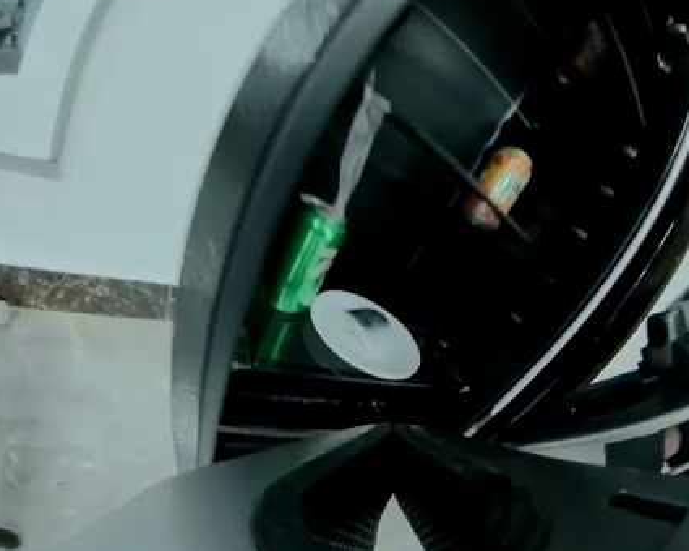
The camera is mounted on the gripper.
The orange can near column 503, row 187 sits 27.7 cm from the camera.
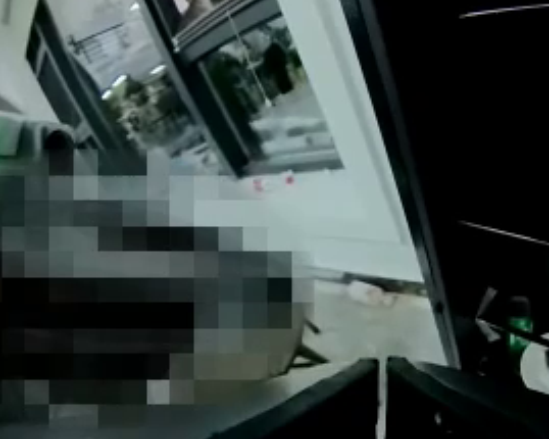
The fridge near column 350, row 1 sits 19.8 cm from the camera.
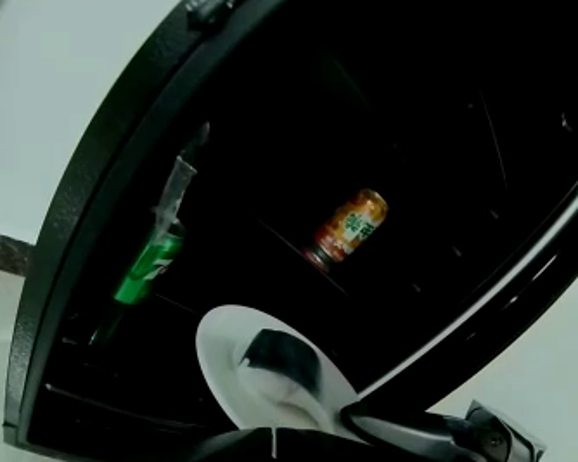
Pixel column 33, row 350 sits 13.3 cm from the camera.
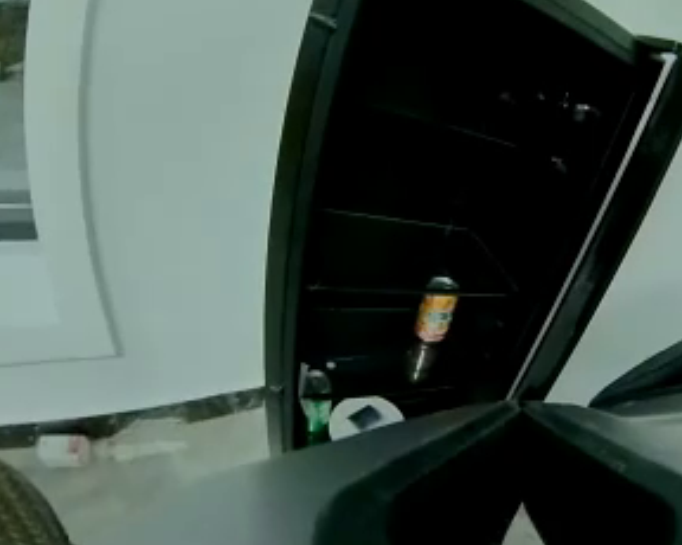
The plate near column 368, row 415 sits 72.7 cm from the camera.
